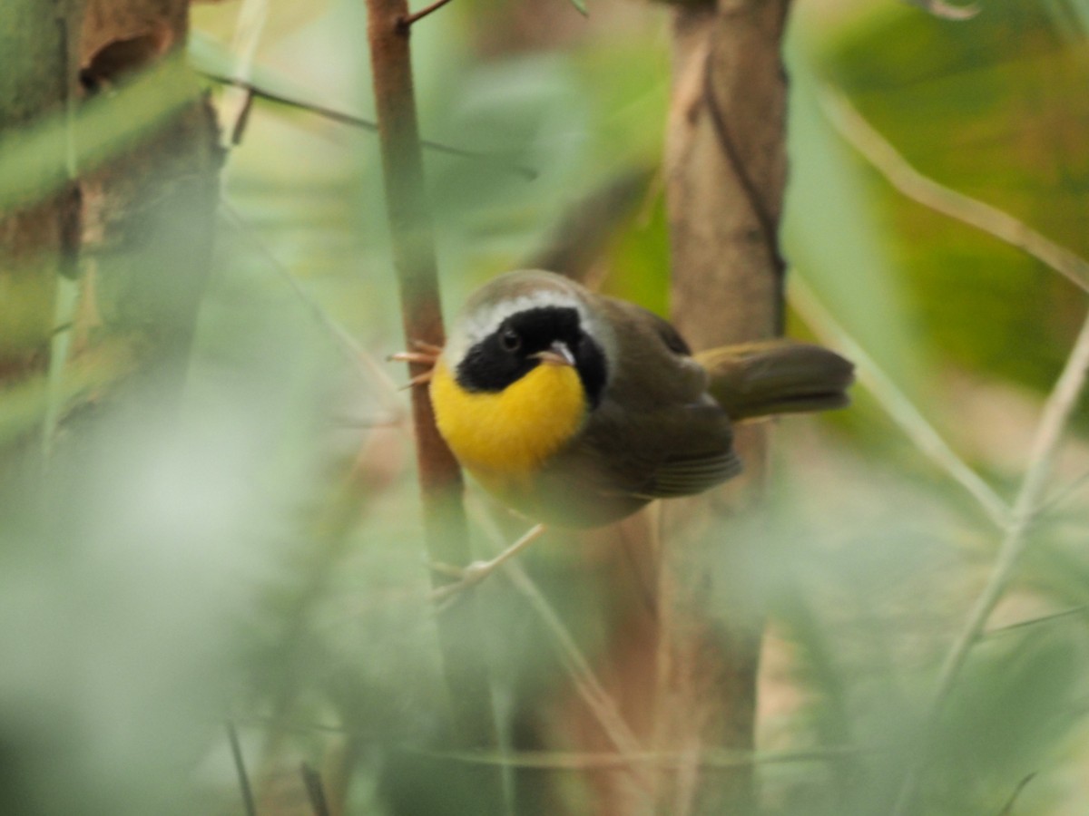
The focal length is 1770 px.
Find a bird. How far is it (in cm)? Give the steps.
Pixel: (603, 397)
Edge pixels: (414, 381), (845, 403)
Size in pixels = sqrt((845 - 414)^2 + (403 - 381)^2) = 432 px
True size: about 8.8 cm
Distance from the camera = focal length * true size / size in pixels = 1770 * 8.8 / 432 = 36.1 cm
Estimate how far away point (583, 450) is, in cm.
36.5
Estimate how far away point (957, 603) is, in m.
0.262
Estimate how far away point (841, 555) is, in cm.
25.2
